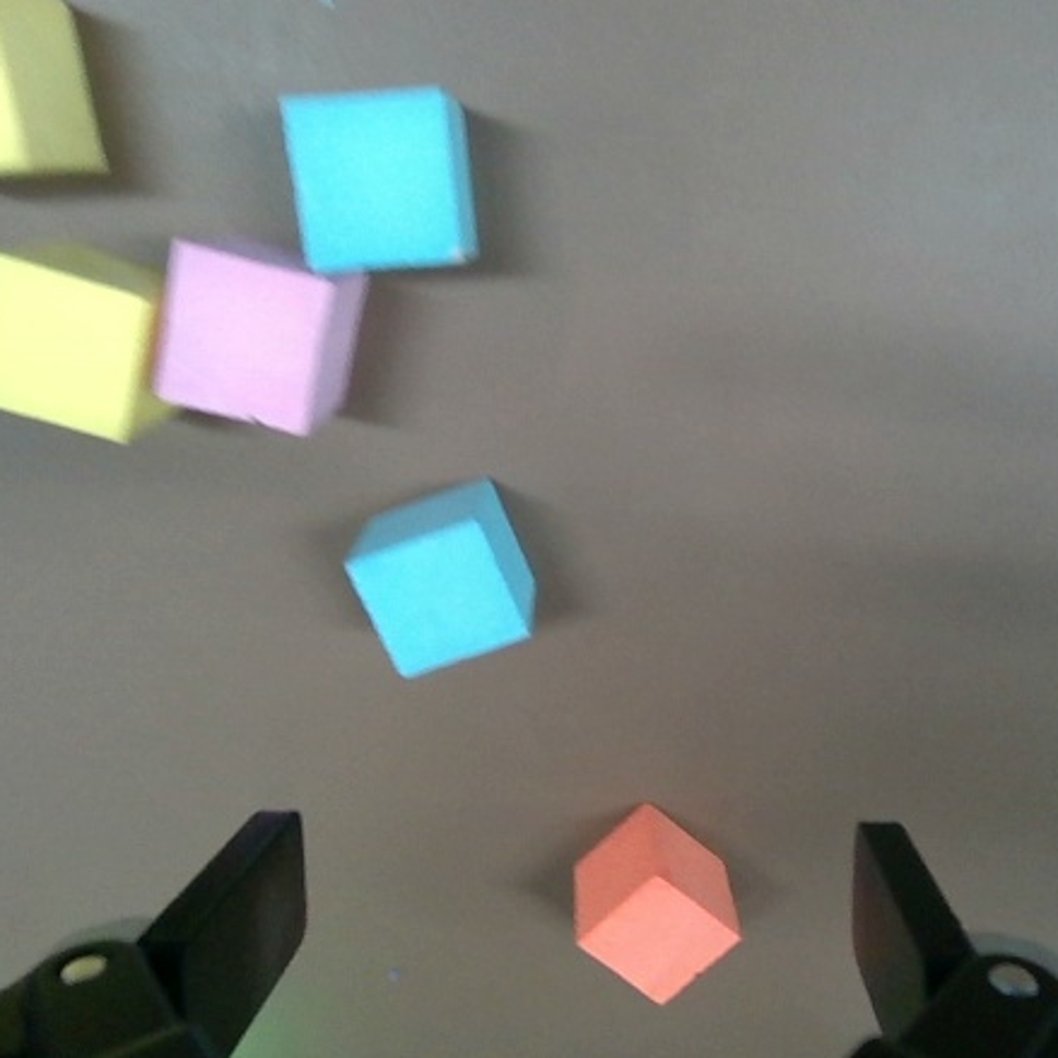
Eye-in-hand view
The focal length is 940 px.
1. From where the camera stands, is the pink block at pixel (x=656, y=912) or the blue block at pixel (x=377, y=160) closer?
blue block
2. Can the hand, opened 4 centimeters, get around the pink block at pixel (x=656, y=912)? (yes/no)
No
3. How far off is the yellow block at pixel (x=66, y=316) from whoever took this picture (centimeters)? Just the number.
35.5
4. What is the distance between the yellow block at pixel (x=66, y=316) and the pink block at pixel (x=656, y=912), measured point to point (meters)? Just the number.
0.377
